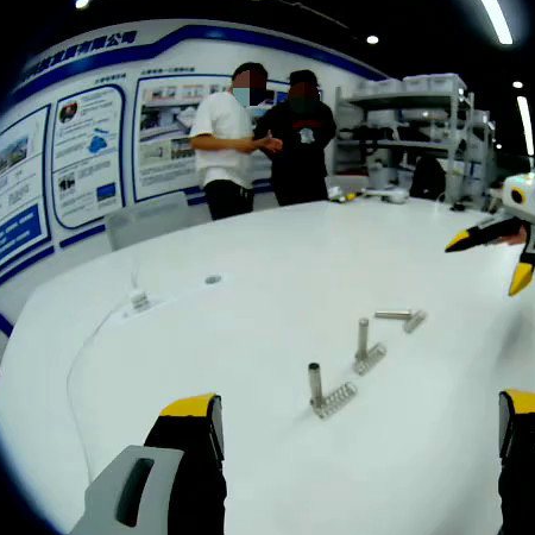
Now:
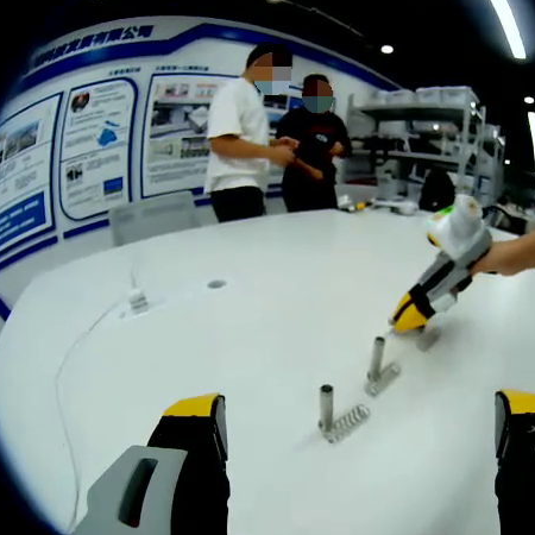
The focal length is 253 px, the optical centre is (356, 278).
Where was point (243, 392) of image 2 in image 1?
[238, 381]
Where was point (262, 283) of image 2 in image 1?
[256, 276]
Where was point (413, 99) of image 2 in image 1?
[400, 88]
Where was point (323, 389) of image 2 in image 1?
[311, 367]
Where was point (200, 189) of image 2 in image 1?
[192, 189]
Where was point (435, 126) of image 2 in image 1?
[424, 114]
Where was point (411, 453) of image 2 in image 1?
[397, 427]
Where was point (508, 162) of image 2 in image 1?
[499, 146]
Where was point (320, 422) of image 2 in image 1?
[311, 400]
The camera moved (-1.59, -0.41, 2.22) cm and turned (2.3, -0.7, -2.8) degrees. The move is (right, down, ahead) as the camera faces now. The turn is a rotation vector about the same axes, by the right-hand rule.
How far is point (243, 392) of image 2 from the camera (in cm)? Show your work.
Same point in image 1: (238, 381)
Lens distortion: too large to triangulate
Depth by eye ≈ 23.8 cm
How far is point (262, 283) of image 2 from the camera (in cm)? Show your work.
Same point in image 1: (256, 276)
Lens distortion: too large to triangulate
Depth by eye ≈ 47.9 cm
